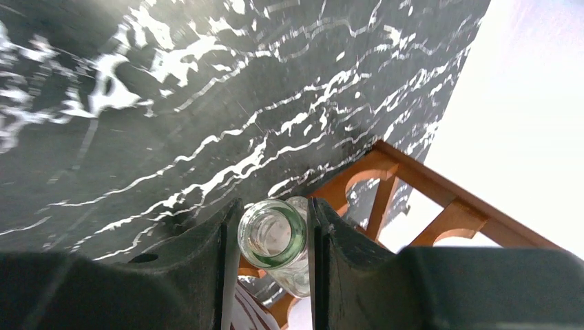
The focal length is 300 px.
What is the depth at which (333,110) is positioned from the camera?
28.4cm

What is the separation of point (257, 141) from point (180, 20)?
108 millimetres

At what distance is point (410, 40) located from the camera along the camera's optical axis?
1.004ft

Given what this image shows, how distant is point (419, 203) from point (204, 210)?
0.600m

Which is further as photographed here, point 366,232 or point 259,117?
point 366,232

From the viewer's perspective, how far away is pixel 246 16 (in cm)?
17.2

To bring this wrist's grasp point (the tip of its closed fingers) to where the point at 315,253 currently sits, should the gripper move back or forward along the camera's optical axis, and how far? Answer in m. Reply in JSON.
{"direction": "back", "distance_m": 0.043}

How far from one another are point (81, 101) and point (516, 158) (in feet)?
1.923

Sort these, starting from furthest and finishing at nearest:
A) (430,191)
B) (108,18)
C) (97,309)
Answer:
(430,191)
(108,18)
(97,309)

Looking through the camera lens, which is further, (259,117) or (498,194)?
(498,194)

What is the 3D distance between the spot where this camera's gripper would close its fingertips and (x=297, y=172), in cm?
15.4

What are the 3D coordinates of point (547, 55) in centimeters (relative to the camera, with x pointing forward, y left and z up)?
(39.5, -34.0, 15.1)

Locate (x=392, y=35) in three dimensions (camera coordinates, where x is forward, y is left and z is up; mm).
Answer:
(281, -94, 126)

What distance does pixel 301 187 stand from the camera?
1.067 feet

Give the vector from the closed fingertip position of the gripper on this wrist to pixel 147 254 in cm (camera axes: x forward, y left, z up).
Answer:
(-7.4, 2.9, -0.4)

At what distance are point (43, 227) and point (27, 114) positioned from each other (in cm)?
6.8

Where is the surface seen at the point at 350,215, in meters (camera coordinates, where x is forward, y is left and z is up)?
(0.466, -0.090, -0.074)

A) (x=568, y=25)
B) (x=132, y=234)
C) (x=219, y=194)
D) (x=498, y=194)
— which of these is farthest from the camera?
(x=498, y=194)

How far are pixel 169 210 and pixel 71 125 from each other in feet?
0.298

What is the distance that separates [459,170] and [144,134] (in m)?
0.581

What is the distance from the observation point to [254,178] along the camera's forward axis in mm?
261

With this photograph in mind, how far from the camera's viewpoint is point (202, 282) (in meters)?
0.073

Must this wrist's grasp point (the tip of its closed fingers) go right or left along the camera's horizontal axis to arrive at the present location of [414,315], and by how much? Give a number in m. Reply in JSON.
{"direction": "right", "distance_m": 0.022}

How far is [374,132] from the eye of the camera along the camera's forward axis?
369 mm

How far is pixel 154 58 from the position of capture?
15.2 centimetres

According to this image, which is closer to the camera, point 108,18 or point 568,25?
point 108,18

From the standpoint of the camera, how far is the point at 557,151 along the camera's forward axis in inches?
17.38
